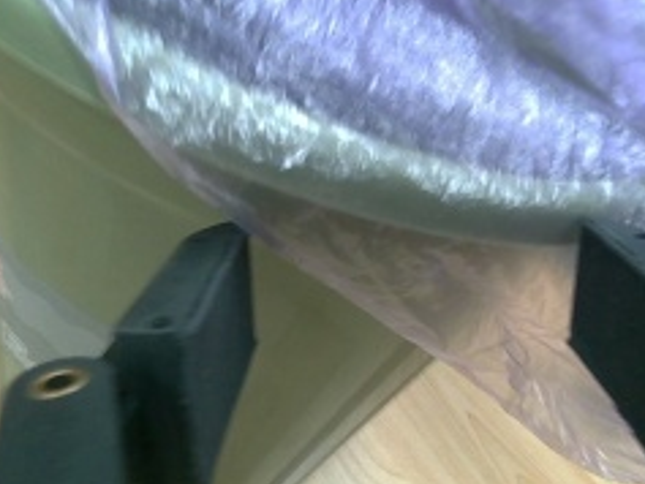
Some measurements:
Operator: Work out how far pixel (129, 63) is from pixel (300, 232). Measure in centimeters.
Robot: 3.4 centimeters
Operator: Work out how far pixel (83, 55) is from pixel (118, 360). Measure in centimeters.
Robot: 4.2 centimeters
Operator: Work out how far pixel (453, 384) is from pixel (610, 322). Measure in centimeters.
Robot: 25.8 centimeters
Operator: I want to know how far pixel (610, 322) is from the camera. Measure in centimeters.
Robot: 8.6 centimeters
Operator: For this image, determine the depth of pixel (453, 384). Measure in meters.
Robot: 0.333 meters
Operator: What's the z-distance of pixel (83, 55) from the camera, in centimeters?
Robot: 8.2 centimeters
